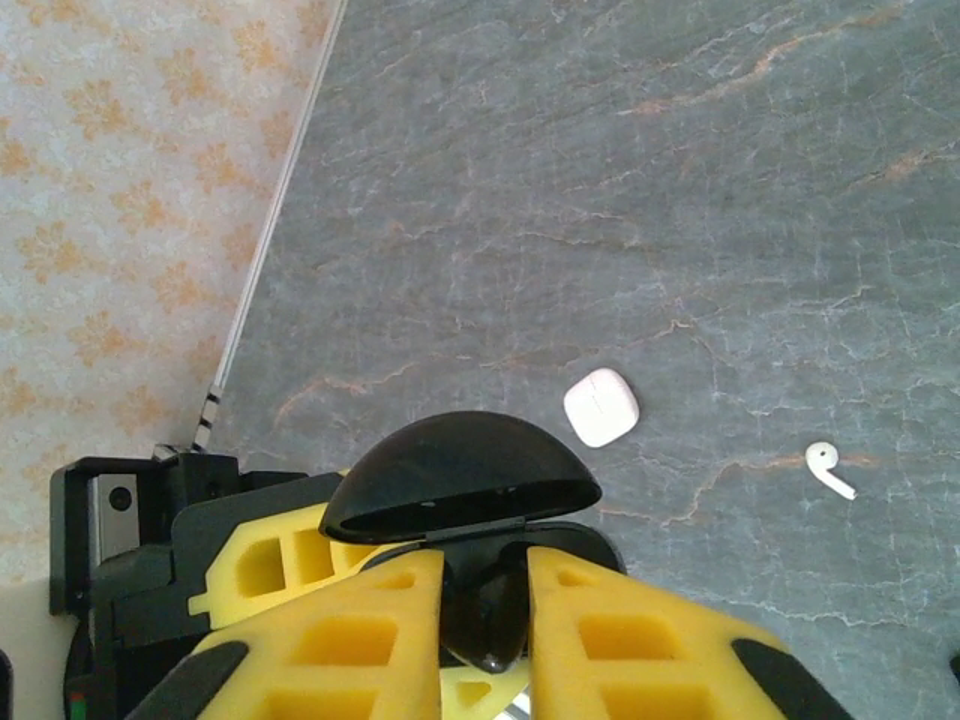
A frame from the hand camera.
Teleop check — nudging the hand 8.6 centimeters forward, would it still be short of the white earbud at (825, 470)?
Yes
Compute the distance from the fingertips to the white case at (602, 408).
29.6 centimeters
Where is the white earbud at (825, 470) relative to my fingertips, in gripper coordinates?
Right 18.8 centimeters, then down 12.6 centimeters, then forward 19.4 centimeters
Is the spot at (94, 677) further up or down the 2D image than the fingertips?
Down
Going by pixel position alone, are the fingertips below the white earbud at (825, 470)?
Yes
